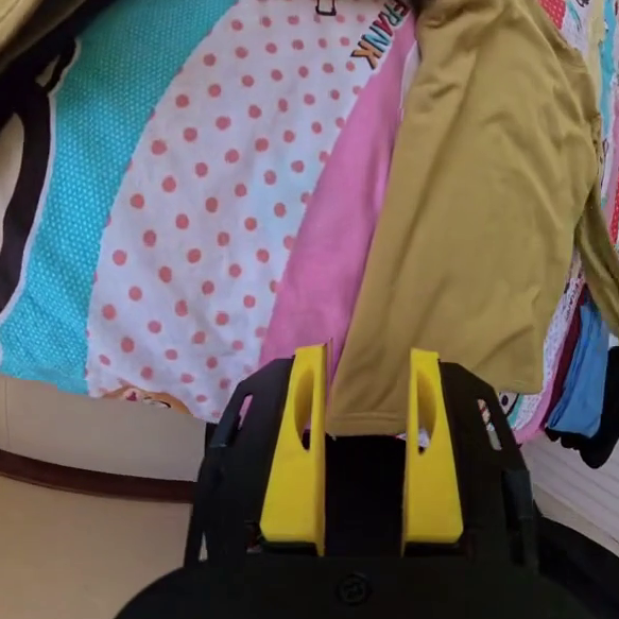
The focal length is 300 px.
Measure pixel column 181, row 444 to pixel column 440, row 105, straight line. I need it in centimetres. 93.7 cm.
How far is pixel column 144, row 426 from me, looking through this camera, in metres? 0.726 m.
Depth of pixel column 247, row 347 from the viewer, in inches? 7.4 in.
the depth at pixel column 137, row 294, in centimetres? 14.7 cm.
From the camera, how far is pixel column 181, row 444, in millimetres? 788 mm.
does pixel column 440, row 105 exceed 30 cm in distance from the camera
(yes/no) No.
